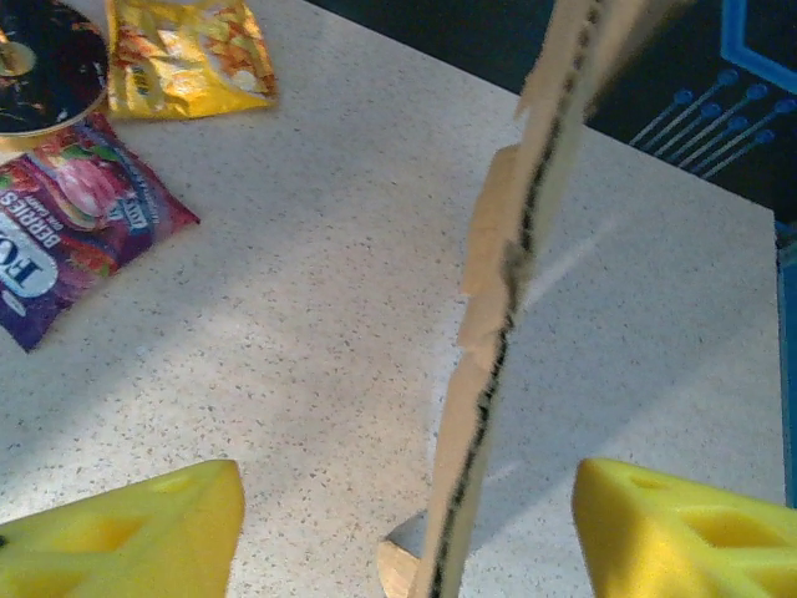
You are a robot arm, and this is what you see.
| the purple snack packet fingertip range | 395 mm |
